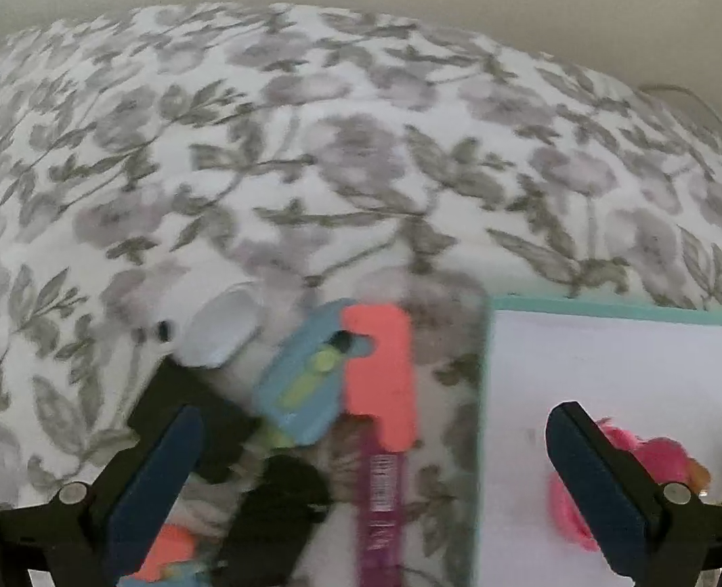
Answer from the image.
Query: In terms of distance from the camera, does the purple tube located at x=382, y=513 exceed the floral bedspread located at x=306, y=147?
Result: no
